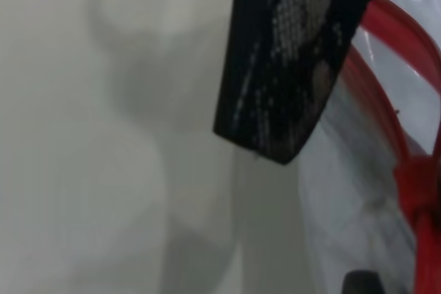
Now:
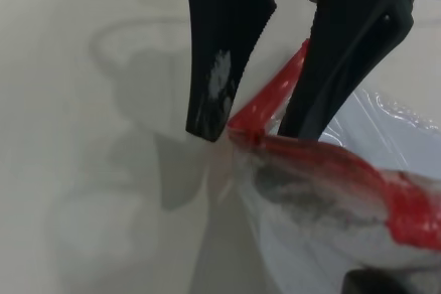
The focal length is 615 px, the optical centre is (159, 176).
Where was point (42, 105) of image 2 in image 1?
[37, 25]
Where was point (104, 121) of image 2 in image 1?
[117, 43]
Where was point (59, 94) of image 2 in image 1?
[59, 10]
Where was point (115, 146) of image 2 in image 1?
[132, 76]
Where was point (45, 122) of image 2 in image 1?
[41, 48]
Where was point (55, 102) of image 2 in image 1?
[54, 20]
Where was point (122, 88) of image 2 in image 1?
out of view
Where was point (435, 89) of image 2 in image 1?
out of view
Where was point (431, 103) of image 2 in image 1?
out of view
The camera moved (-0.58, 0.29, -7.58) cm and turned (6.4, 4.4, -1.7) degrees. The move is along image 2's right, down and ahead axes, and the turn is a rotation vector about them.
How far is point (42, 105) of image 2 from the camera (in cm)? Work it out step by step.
Same point in image 1: (37, 25)
Lens distortion: small
Without the rotation = (37, 25) rotated by (-6.4, -4.4, 1.7) degrees = (-6, 90)
Shift in x = -6 − 42 = -48 px
Pixels from centre = -6 − 159 = -165 px
Depth = (focal length × move right − pixels from centre × move ahead) ÷ shift = (615 × (-0.58) − (-165) × (-7.58)) ÷ (-48) = (-356.7 − 1250.7) ÷ (-48) = -1607.4 ÷ (-48) = 33.5 cm
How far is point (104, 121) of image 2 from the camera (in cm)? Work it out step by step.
Same point in image 1: (117, 43)
Lens distortion: small
Without the rotation = (117, 43) rotated by (-6.4, -4.4, 1.7) degrees = (73, 111)
Shift in x = 73 − 104 = -31 px
Pixels from centre = 73 − 159 = -86 px
Depth = (focal length × move right − pixels from centre × move ahead) ÷ shift = (615 × (-0.58) − (-86) × (-7.58)) ÷ (-31) = (-356.7 − 651.88) ÷ (-31) = -1008.58 ÷ (-31) = 32.5 cm
